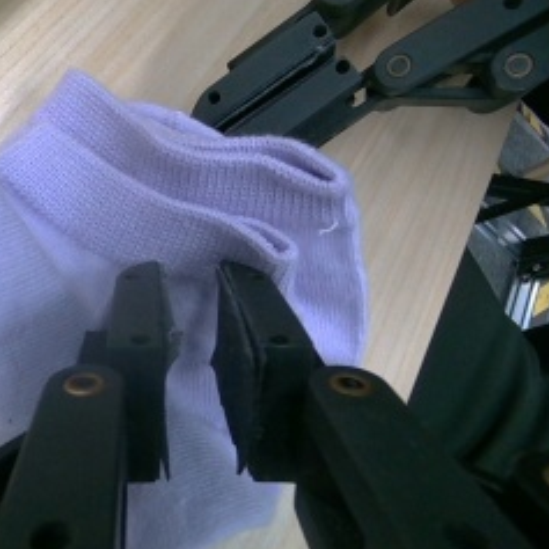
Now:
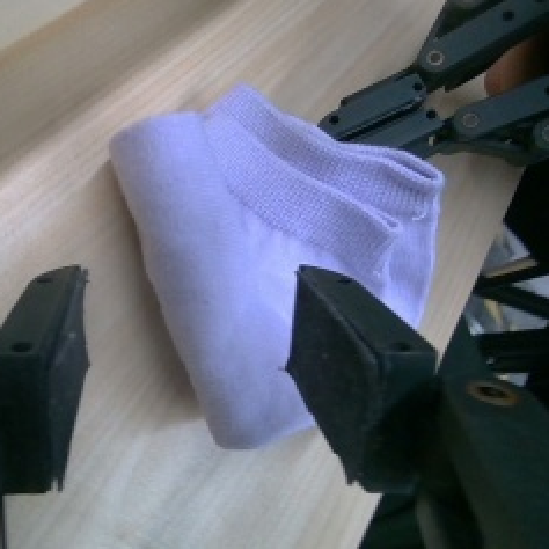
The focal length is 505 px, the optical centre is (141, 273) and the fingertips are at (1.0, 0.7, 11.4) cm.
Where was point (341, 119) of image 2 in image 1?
[223, 94]
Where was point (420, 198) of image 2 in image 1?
[325, 203]
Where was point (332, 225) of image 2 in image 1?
[208, 254]
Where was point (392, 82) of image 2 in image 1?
[288, 28]
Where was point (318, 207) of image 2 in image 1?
[183, 235]
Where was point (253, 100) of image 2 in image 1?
[88, 93]
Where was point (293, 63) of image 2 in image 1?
[177, 15]
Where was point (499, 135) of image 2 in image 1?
[452, 73]
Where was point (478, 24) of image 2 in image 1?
out of view
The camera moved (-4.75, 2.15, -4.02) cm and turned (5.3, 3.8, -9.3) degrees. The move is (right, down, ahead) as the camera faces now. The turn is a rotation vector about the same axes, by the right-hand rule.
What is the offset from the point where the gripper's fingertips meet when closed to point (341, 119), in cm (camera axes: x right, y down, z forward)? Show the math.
In image 1: (223, 94)
Lens distortion: small
With the camera's turn undone = (223, 94) rotated by (-5.3, -3.8, 9.3) degrees = (210, 159)
Shift in x = 210 - 341 = -131 px
Pixels from centre = 210 - 141 = 69 px
Depth = (focal length × move right - pixels from centre × move ahead) / shift = (505 × (-4.75) - 69 × (-4.02)) / (-131) = (-2398.75 - (-277.38)) / (-131) = -2121.37 / (-131) = 16.2 cm
Right of the camera = (x - centre x) × depth / focal length = (341 - 141) × 16.2 / 505 = 6.4 cm
Down from the camera = (y - centre y) × depth / focal length = (119 - 273) × 16.2 / 505 = -4.9 cm
Offset = (right, down, depth) - fingertips = (6.4, -4.9, 16.2) - (1.0, 0.7, 11.4) = (5.4, -5.6, 4.8) cm
If I closed now, would that point be between the fingertips? no
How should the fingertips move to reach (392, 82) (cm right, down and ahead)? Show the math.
In image 1: (288, 28)
Lens distortion: small
With the camera's turn undone = (288, 28) rotated by (-5.3, -3.8, 9.3) degrees = (279, 110)
Shift in x = 279 - 392 = -113 px
Pixels from centre = 279 - 141 = 138 px
Depth = (focal length × move right - pixels from centre × move ahead) / shift = (505 × (-4.75) - 138 × (-4.02)) / (-113) = (-2398.75 - (-554.76)) / (-113) = -1843.99 / (-113) = 16.3 cm
Right of the camera = (x - centre x) × depth / focal length = (392 - 141) × 16.3 / 505 = 8.1 cm
Down from the camera = (y - centre y) × depth / focal length = (82 - 273) × 16.3 / 505 = -6.2 cm
Offset = (right, down, depth) - fingertips = (8.1, -6.2, 16.3) - (1.0, 0.7, 11.4) = (7.1, -6.9, 4.9) cm
If I closed now, would that point be between the fingertips? no
